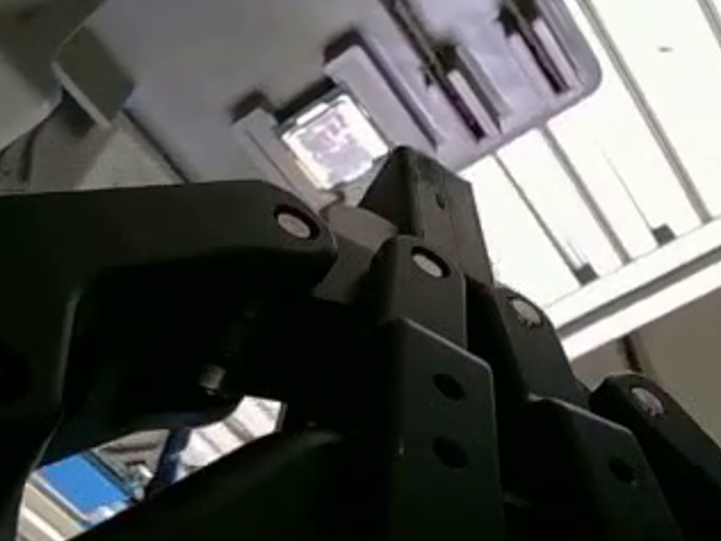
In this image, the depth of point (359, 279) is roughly 11.5 cm.
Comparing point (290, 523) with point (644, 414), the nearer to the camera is point (290, 523).
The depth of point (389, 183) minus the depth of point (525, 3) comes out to -18.9 cm.
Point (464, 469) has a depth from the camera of 8.0 cm.
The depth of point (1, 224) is 8.6 cm.
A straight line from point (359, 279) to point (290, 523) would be 4.4 cm long.
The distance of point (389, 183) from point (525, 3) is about 21.7 cm.
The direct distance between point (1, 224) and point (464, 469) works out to 4.9 cm.
